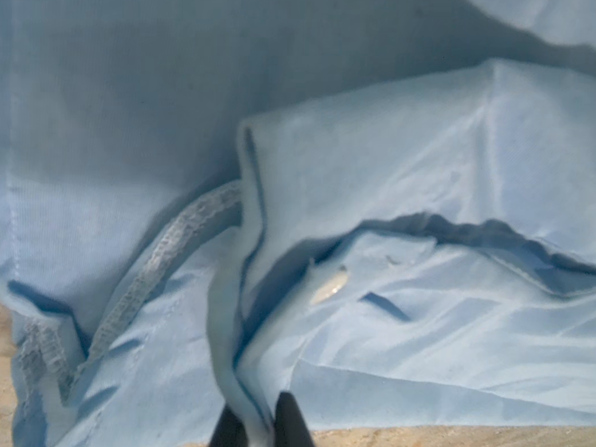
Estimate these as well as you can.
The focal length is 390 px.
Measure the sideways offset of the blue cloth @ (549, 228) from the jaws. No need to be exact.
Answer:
9 centimeters right
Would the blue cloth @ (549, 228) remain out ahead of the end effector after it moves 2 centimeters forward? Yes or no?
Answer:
yes
